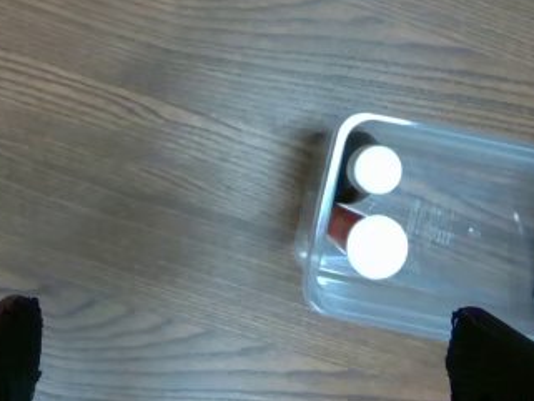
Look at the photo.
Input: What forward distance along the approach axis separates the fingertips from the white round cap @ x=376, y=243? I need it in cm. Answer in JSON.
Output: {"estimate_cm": 17.0}
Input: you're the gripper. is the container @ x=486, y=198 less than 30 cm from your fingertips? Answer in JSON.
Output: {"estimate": false}
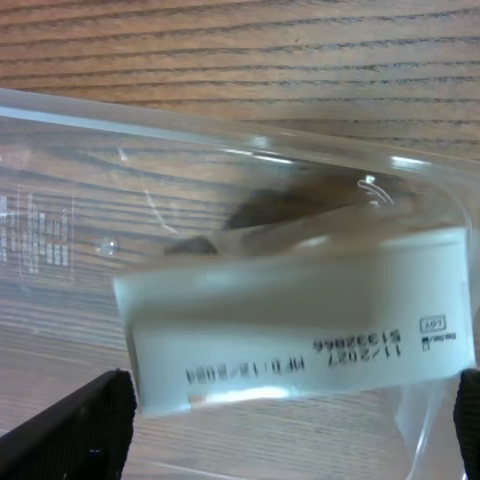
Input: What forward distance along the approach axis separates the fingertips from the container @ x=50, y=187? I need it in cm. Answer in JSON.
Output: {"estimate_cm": 13.6}
